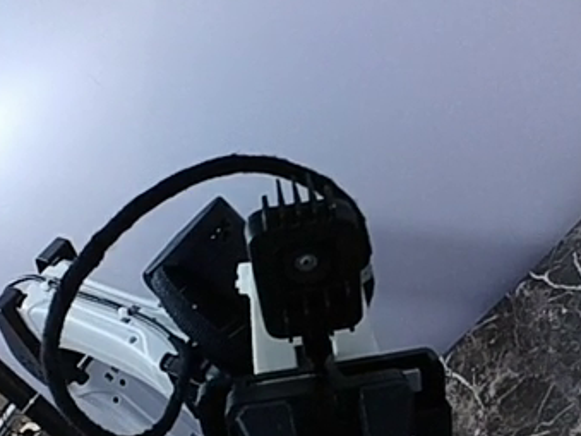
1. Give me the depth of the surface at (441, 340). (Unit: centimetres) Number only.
78.0
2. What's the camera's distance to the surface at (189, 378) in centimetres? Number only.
34.3
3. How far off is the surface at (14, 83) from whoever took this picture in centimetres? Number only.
72.4
